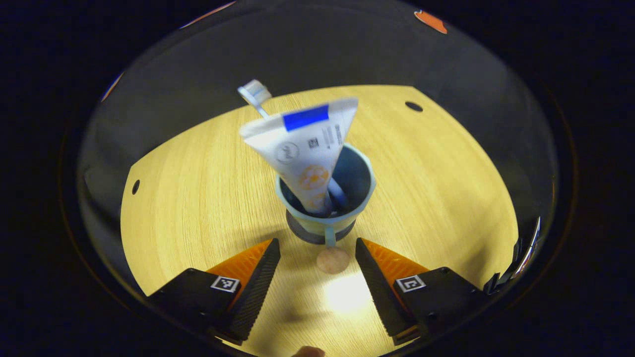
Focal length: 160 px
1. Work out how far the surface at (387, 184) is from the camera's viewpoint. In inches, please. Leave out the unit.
10.5
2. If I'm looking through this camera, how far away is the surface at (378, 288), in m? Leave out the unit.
0.082
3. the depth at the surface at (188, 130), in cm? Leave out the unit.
39.9
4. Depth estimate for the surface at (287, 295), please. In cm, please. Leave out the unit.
18.6
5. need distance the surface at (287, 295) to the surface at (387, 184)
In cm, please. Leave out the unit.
27.7
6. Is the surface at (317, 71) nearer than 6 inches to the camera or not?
no
